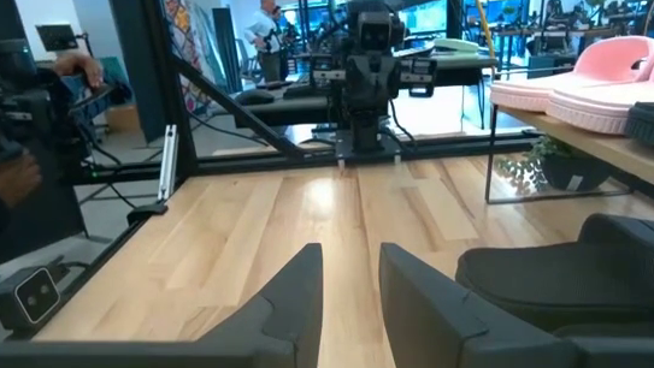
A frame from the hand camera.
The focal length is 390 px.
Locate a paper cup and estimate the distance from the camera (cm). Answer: No paper cup in view, so I can't say.
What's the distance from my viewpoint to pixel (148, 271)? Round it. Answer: 46cm from the camera.
